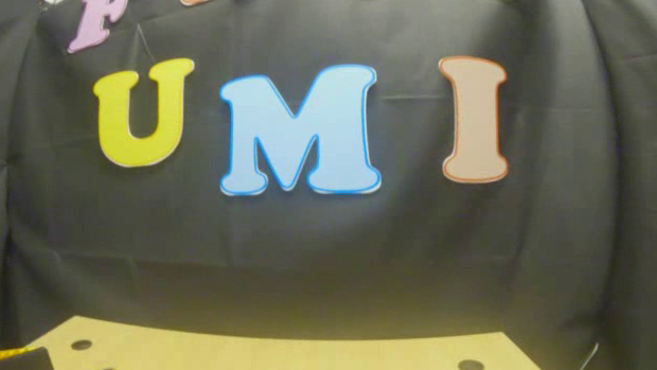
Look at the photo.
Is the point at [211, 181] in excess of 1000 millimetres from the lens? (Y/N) N.
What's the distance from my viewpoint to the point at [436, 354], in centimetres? 58.0 centimetres.
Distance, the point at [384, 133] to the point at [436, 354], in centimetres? 52.0 centimetres.
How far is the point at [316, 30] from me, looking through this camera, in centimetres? 70.5 centimetres.
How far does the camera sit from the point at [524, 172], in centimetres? 63.8 centimetres.
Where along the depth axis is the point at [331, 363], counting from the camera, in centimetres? 56.0 centimetres.
